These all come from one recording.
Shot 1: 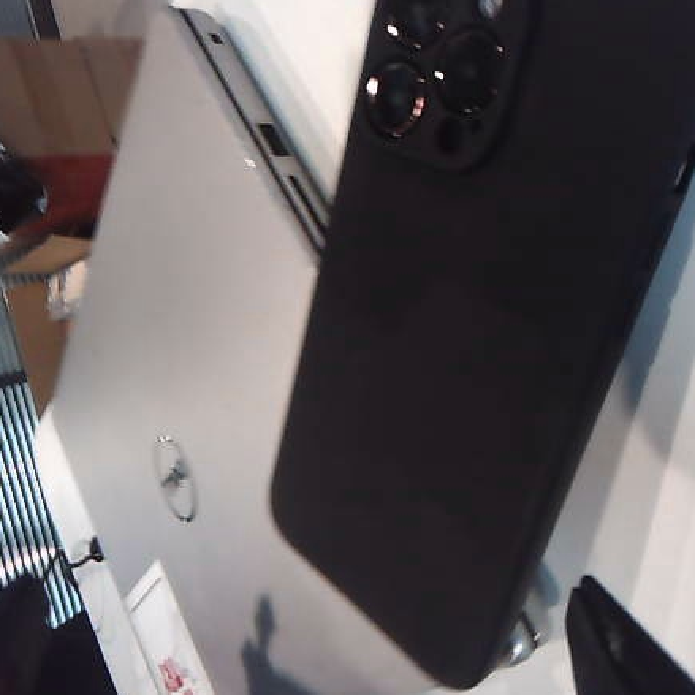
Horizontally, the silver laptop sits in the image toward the left.
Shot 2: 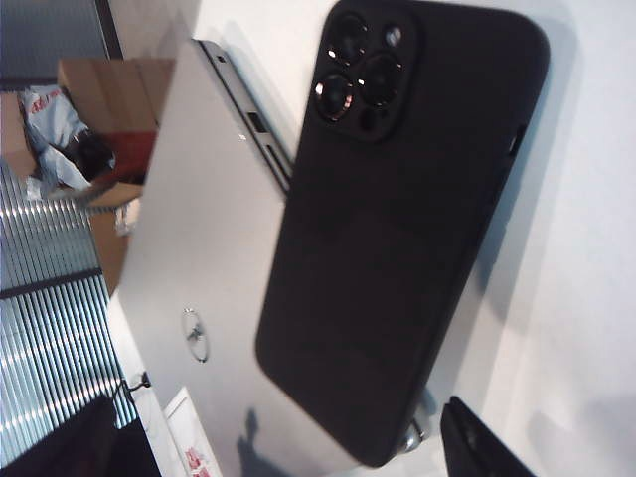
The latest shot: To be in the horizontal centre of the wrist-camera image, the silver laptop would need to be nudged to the right.
